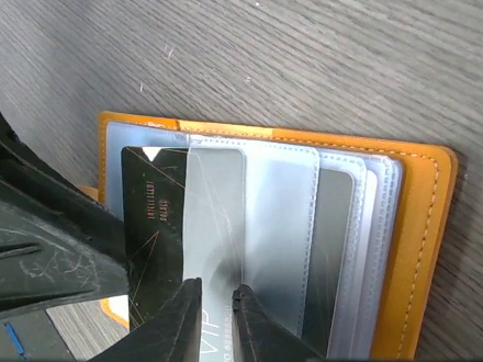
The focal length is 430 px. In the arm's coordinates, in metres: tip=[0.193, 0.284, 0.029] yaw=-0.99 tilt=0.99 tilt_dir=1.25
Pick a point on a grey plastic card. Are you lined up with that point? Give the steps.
Grey plastic card: pixel (213, 212)
Spot straight below the gripper: (226, 288)
Error right in the picture ≈ -0.004 m
Error up in the picture ≈ 0.027 m
Picture right, in the arm's axes = (cos(yaw), sin(yaw)) = (cos(-0.99), sin(-0.99)) = (0.549, -0.836)
Picture up, in the arm's axes = (-sin(yaw), cos(yaw)) = (0.836, 0.549)
Move = error right * picture right + error up * picture up = -0.004 * (0.549, -0.836) + 0.027 * (0.836, 0.549) = (0.020, 0.018) m
Goal = tip + move = (0.193, 0.284) + (0.020, 0.018) = (0.213, 0.302) m
Distance to move = sqrt(0.020^2 + 0.018^2) = 0.027 m
Lined up (within 0.02 m)? 0.027 >= 0.02, so no
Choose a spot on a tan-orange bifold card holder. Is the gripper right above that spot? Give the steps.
Tan-orange bifold card holder: pixel (427, 163)
Spot straight below the gripper: (226, 288)
Error right in the picture ≈ 0.064 m
Error up in the picture ≈ 0.044 m
Picture right, in the arm's axes = (cos(yaw), sin(yaw)) = (cos(-0.99), sin(-0.99)) = (0.549, -0.836)
Picture up, in the arm's axes = (-sin(yaw), cos(yaw)) = (0.836, 0.549)
Move = error right * picture right + error up * picture up = 0.064 * (0.549, -0.836) + 0.044 * (0.836, 0.549) = (0.072, -0.029) m
Goal = tip + move = (0.193, 0.284) + (0.072, -0.029) = (0.265, 0.255) m
Distance to move = sqrt(0.072^2 + (-0.029)^2) = 0.078 m
Lined up (within 0.02 m)? 0.078 >= 0.02, so no
